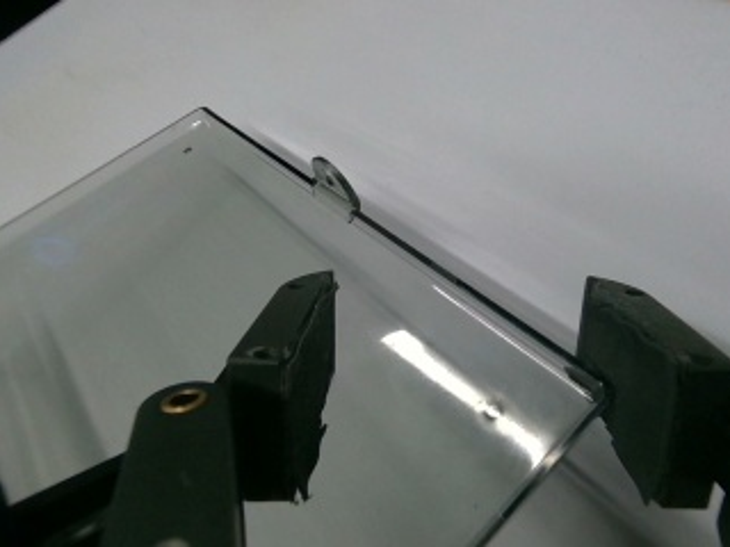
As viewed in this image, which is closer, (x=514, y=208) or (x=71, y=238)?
(x=514, y=208)

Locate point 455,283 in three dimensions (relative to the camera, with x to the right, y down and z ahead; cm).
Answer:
(2.7, 0.3, 14.8)

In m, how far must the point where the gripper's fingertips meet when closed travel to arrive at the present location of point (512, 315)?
0.03

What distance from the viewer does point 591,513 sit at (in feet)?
0.34

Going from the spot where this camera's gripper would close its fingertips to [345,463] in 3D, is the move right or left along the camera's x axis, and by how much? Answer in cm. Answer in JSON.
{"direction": "left", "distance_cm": 2.3}

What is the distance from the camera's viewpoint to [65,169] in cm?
27.3

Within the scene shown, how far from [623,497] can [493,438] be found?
0.101 ft

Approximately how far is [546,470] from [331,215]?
11.2cm

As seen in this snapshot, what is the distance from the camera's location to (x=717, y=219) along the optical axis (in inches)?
5.03

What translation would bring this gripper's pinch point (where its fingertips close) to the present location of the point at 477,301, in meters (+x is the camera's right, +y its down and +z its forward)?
(0.014, 0.002, 0.031)

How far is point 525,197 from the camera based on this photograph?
155 mm

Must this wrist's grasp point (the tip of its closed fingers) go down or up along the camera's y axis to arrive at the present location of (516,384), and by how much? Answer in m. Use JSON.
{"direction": "down", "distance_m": 0.022}

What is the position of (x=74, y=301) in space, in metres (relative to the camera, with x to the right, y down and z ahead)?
(-0.116, 0.011, 0.208)

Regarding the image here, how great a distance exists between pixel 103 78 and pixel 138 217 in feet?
0.49

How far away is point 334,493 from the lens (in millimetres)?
128

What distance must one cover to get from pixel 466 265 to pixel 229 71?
0.19 m

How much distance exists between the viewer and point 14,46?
0.41m

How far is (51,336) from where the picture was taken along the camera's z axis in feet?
0.66

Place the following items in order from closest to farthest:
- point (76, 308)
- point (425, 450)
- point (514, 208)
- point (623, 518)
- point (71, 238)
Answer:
point (623, 518) → point (425, 450) → point (514, 208) → point (76, 308) → point (71, 238)

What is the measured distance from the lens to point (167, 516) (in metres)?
0.05

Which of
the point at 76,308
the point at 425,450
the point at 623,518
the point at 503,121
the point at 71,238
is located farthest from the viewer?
the point at 71,238

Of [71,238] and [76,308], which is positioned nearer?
[76,308]

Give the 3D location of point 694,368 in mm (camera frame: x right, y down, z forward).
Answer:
(44, 13, 63)

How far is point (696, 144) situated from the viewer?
143 millimetres

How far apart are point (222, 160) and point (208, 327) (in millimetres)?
86

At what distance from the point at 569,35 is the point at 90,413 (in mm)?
224
